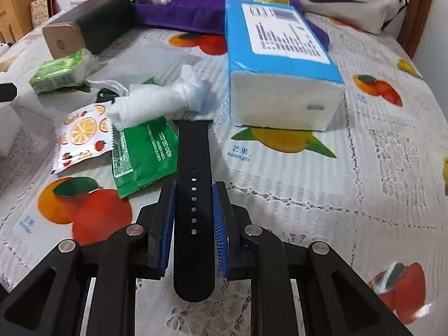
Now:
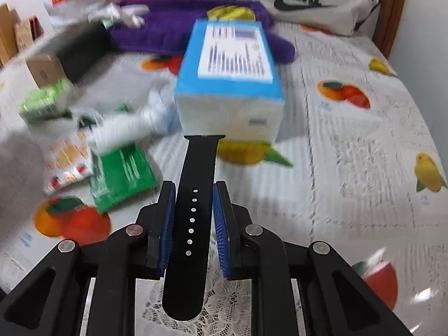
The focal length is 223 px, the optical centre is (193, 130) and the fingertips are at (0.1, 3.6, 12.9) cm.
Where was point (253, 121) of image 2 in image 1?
[311, 105]
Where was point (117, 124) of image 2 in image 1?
[144, 96]
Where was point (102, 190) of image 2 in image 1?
[126, 170]
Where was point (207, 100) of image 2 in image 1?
[267, 77]
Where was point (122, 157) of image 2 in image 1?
[149, 133]
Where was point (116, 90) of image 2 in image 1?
[142, 63]
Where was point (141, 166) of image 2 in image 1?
[173, 144]
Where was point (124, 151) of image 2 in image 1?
[152, 127]
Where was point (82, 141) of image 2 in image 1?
[102, 114]
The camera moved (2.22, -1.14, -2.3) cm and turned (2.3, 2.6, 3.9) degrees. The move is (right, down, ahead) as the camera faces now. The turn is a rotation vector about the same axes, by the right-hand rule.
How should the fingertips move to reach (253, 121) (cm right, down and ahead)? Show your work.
In image 1: (311, 105)
Lens distortion: too large to triangulate
Depth by eye ≈ 18.1 cm
Right of the camera = (x - centre x) × depth / focal length = (253 - 193) × 18.1 / 223 = 4.9 cm
Down from the camera = (y - centre y) × depth / focal length = (121 - 130) × 18.1 / 223 = -0.7 cm
Offset = (right, down, depth) - fingertips = (4.9, -0.7, 18.1) - (0.1, 3.6, 12.9) = (4.8, -4.3, 5.2) cm
Between the fingers? no
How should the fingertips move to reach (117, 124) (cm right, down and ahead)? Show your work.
In image 1: (144, 96)
Lens distortion: too large to triangulate
Depth by eye ≈ 18.9 cm
Right of the camera ≈ -6.8 cm
Down from the camera ≈ -0.6 cm
Offset = (right, down, depth) - fingertips = (-6.8, -0.6, 18.9) - (0.1, 3.6, 12.9) = (-6.9, -4.2, 6.0) cm
Between the fingers? no
